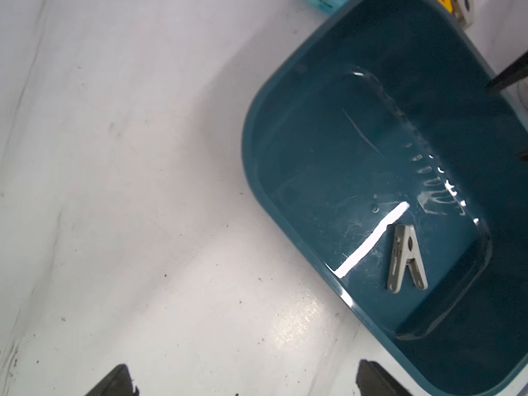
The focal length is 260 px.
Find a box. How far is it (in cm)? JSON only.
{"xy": [318, 158], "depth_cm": 21.1}
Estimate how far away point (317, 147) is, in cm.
21.1
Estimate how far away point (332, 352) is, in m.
0.223
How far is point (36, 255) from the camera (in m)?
0.190
